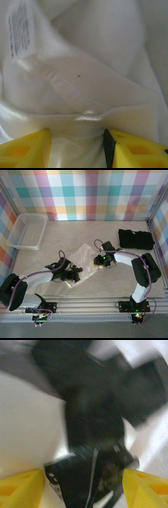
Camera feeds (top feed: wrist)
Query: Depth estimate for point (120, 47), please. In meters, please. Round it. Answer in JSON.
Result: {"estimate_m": 0.08}
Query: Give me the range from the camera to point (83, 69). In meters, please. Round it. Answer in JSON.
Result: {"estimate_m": 0.08}
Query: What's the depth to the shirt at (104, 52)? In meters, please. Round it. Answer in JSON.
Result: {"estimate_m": 0.08}
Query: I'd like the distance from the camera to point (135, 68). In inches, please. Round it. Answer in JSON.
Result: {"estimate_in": 3}
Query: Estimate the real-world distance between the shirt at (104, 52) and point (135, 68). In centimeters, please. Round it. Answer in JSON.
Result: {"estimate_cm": 2}
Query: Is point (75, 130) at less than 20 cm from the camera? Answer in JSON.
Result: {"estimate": true}
